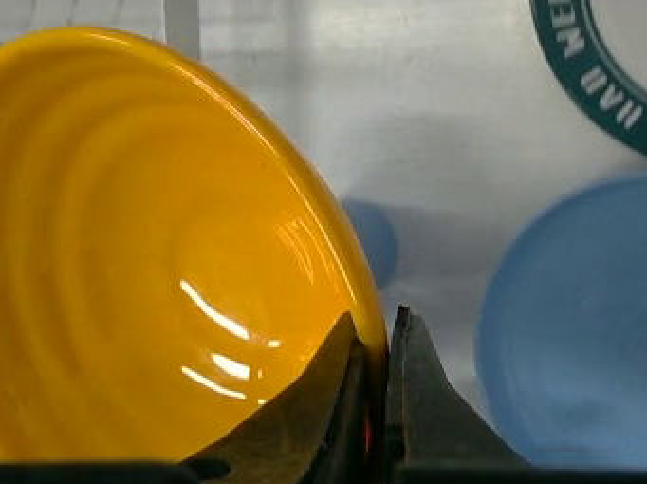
(1) Can you tell me whether the yellow-orange bowl at pixel (129, 259) or the surface at (399, 14) is closer to the camera?
Solution: That's the yellow-orange bowl at pixel (129, 259).
(2) Guess how far the surface at (14, 350) is from the lens. A rough figure will do.
Solution: Somewhere near 8 inches.
(3) depth from camera for the surface at (93, 363)
A rough figure will do.
Solution: Somewhere near 8 inches.
(4) Next: depth of the surface at (469, 12) minus depth of the surface at (279, 317). A rough figure will do.
Solution: 9 inches, approximately.
